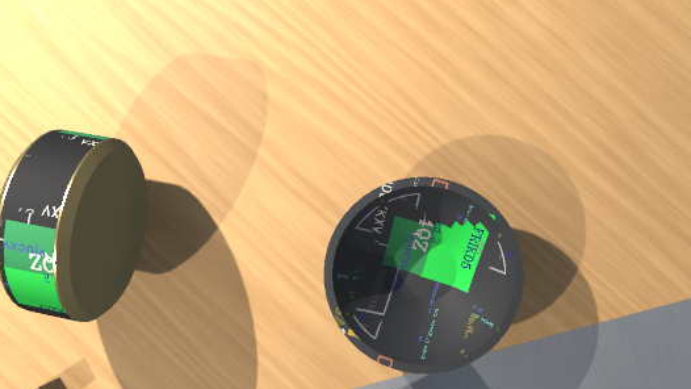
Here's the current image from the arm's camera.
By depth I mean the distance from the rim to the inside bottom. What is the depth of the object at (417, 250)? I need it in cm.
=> 2.8cm
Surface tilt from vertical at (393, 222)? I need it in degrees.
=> 44°
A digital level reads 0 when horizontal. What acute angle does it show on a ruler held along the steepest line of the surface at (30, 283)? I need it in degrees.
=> 32°
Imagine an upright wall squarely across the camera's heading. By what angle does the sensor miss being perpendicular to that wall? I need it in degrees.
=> 8°
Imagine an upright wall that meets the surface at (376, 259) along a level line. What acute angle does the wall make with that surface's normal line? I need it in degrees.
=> 45°
